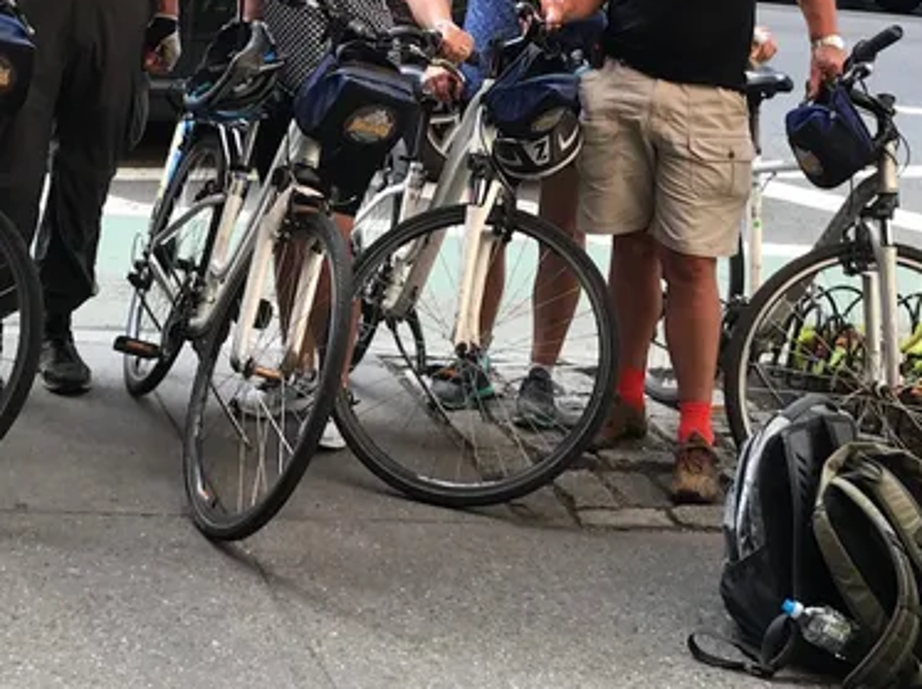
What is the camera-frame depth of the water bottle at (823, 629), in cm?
415.6
